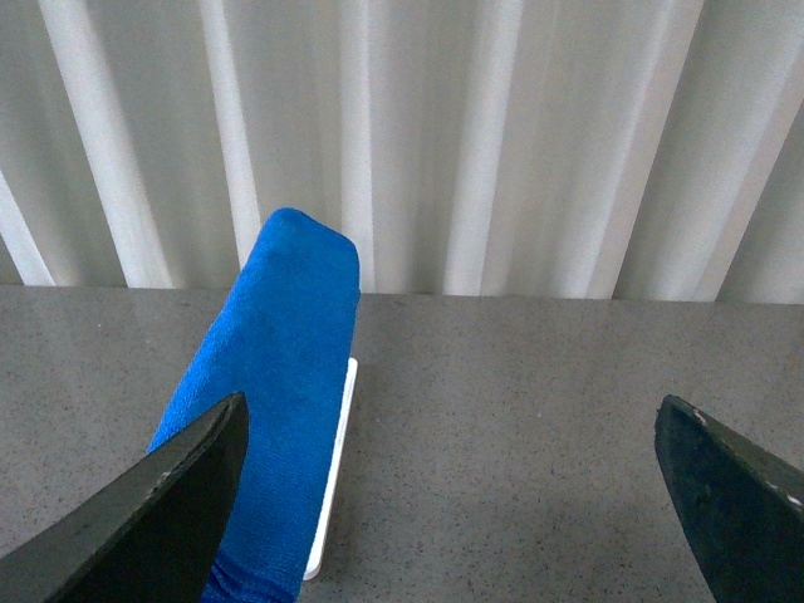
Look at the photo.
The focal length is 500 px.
- Check whether the towel seen at (270, 376) sits less than 30 centimetres away from the jaw tips.
- Yes
